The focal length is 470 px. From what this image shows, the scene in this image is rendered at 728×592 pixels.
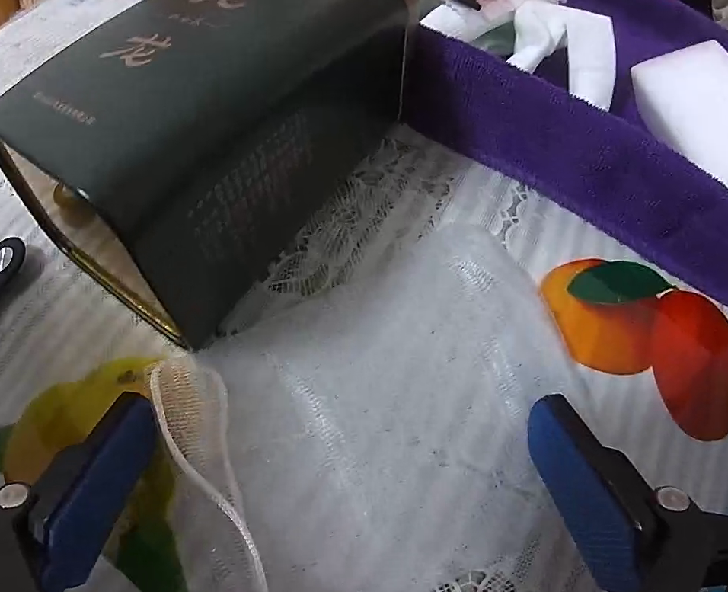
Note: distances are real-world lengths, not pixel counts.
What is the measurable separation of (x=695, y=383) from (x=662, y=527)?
8.0cm

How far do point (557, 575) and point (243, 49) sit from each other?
0.482 feet

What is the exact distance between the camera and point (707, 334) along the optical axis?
0.424 feet

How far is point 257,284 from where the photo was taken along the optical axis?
0.134m

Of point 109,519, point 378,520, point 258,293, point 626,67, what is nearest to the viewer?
point 109,519

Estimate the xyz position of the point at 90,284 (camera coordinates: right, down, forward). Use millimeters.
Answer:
(-88, -3, 133)

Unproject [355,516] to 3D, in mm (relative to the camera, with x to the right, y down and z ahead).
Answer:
(-2, 52, 102)

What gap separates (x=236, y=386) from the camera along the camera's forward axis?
11.8cm

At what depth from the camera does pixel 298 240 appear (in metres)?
0.143

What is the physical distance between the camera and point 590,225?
15.0cm

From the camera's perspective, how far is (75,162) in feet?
0.247

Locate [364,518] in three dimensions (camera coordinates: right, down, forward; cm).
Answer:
(0.1, 5.3, 10.2)

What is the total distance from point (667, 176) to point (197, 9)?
0.489ft

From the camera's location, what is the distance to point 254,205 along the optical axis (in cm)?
10.9

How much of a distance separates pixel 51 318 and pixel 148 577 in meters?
0.086

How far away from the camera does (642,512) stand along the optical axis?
0.066m

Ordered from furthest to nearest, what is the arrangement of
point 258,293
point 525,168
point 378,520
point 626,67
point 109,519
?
point 626,67 → point 525,168 → point 258,293 → point 378,520 → point 109,519

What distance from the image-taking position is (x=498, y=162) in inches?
6.25

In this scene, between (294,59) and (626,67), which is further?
(626,67)

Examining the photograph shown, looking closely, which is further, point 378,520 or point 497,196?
point 497,196

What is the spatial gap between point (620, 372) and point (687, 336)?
0.110 feet

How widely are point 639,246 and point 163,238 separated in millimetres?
148

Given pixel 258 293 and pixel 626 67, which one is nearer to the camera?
pixel 258 293
